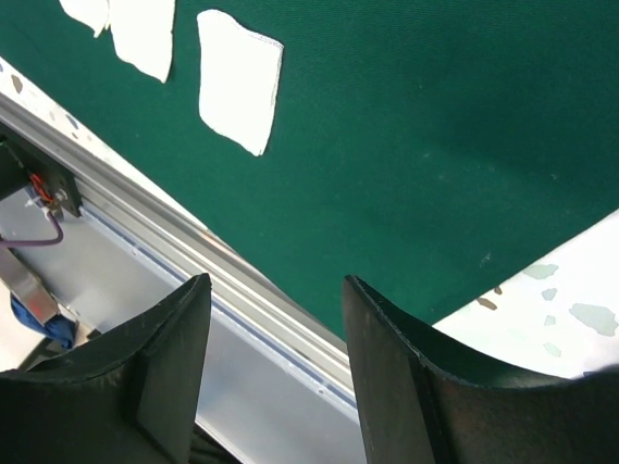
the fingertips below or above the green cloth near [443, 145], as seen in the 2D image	below
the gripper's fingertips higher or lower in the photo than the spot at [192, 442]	higher
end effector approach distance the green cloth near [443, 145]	0.056 m
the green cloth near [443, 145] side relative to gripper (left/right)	right
